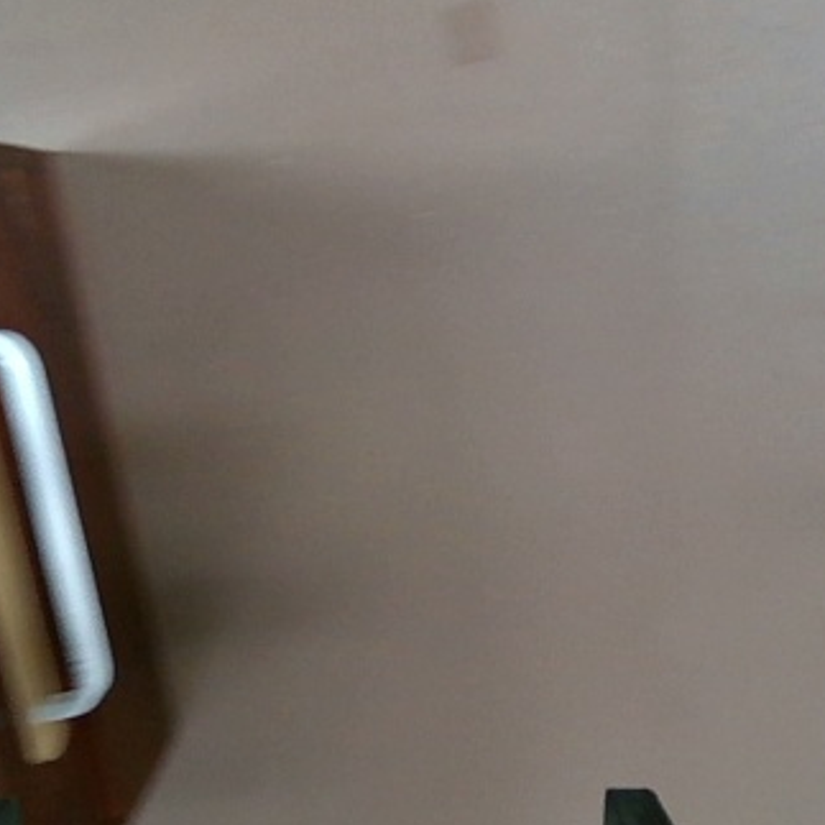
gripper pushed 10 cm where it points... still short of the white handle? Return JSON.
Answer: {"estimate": true}
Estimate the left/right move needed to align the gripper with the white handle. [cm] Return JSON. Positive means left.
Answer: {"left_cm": 12.2}
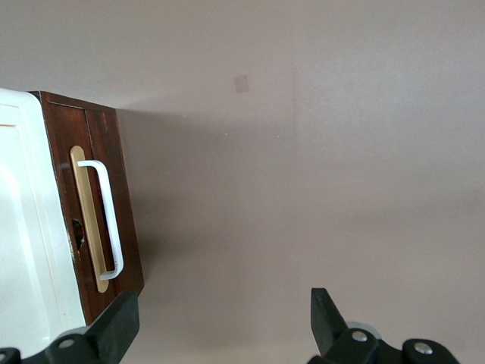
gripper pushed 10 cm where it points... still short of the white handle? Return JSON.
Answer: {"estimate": true}
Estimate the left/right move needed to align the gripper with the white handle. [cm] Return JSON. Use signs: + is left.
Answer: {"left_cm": 18.4}
